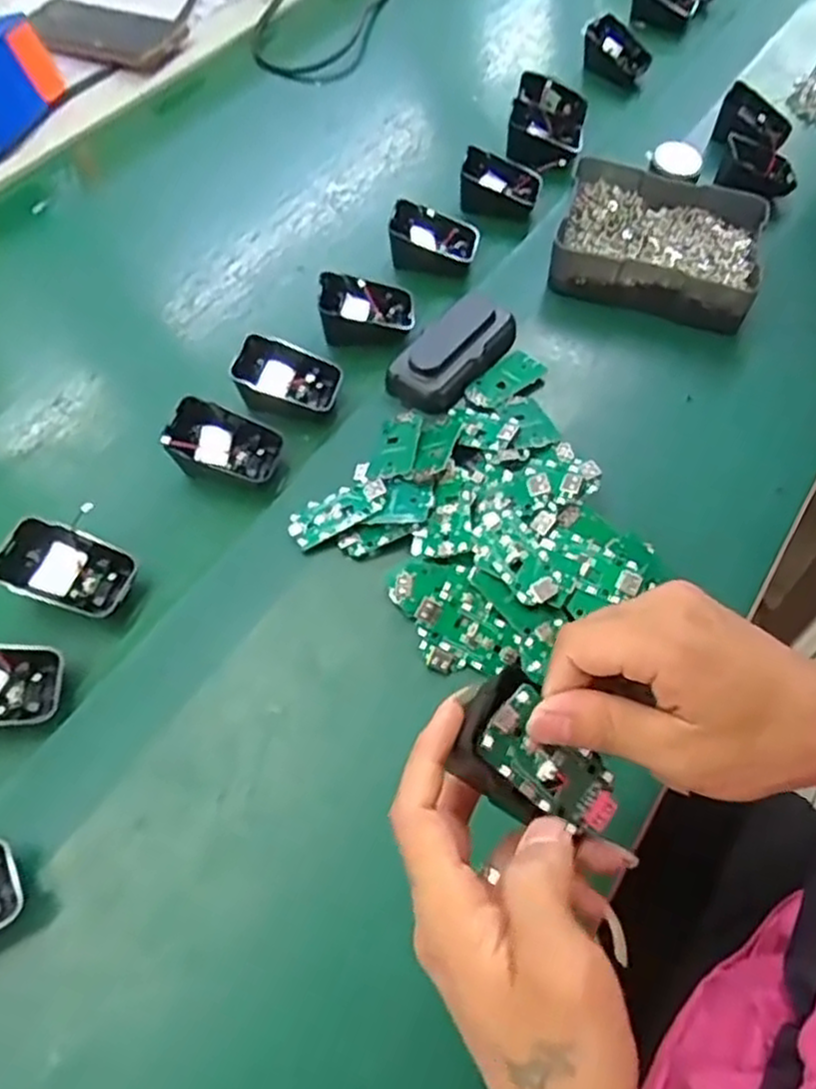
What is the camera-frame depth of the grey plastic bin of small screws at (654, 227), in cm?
59.6
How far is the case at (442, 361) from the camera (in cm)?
53.4
